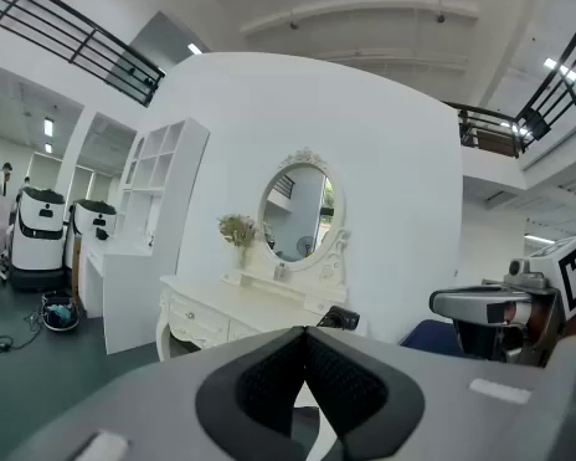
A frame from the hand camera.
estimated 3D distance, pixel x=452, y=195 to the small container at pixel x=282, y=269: 969 millimetres
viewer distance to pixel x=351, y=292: 883 millimetres
